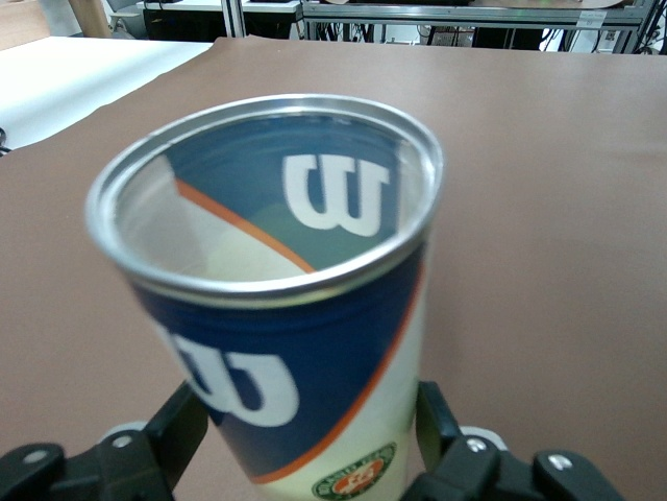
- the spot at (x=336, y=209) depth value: 6 in
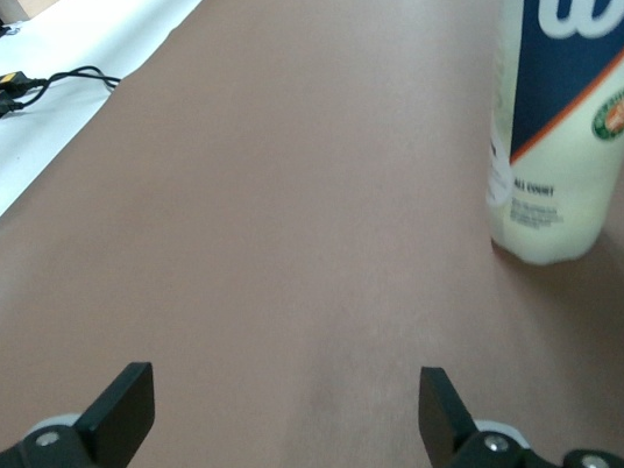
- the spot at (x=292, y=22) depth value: 28 in
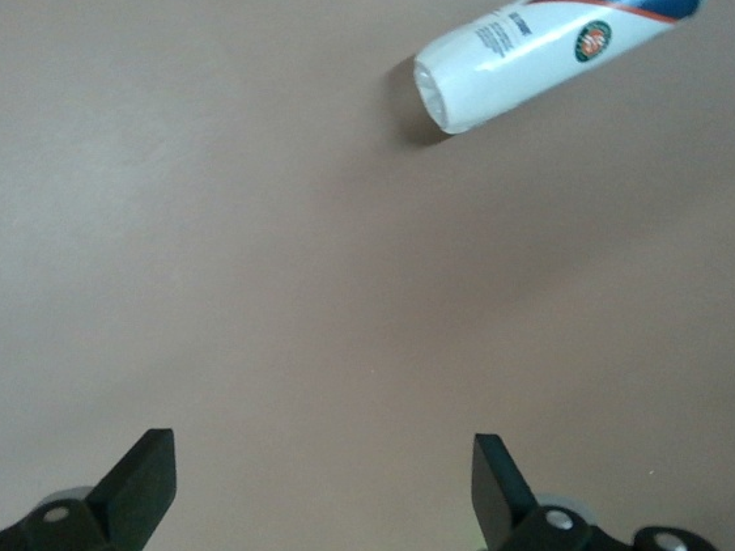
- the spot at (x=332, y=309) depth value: 19 in
